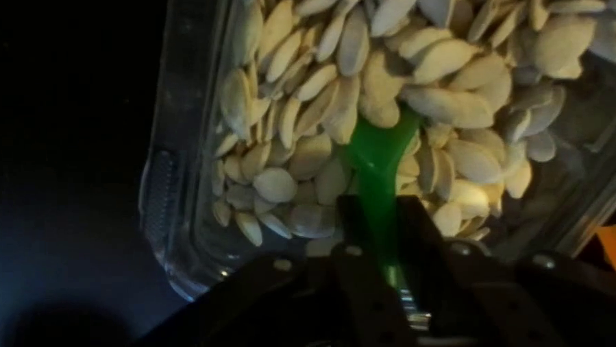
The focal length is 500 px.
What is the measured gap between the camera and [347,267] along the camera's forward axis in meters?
0.120

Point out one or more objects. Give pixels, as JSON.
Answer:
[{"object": "clear plastic rectangular tub", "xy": [188, 92]}]

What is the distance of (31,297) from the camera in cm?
25.3

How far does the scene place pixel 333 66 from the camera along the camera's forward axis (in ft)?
0.488

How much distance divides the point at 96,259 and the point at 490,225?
18.2 centimetres

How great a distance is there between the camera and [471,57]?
0.489ft

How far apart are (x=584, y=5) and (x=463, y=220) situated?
0.082 metres

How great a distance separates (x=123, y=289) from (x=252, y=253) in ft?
0.355

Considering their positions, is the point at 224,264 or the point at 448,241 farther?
the point at 224,264

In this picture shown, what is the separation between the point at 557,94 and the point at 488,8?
0.041 meters

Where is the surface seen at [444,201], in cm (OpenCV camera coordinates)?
(4.8, 1.0, 17.8)

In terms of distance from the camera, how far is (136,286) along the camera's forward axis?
26.0 cm

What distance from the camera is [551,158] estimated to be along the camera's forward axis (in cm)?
16.9

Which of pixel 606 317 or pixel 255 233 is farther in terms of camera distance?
pixel 255 233

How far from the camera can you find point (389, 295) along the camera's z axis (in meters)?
0.102

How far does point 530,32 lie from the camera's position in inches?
5.62

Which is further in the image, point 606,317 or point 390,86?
point 390,86

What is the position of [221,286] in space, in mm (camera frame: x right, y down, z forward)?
(-19, 25, 111)
